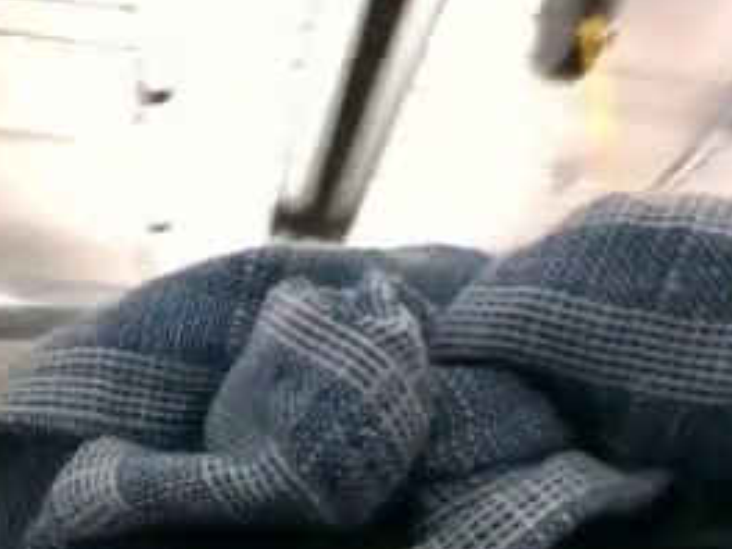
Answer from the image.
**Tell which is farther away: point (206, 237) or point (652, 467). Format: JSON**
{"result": "point (206, 237)"}

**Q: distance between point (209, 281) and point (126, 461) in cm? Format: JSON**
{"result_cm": 2.4}

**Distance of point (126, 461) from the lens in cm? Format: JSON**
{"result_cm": 8.6}

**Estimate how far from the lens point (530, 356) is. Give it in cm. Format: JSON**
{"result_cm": 9.1}

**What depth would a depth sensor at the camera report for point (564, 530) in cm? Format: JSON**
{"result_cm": 7.8}

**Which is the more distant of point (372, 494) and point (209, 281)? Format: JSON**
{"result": "point (209, 281)"}

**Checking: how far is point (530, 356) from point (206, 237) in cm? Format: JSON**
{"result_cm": 363.1}

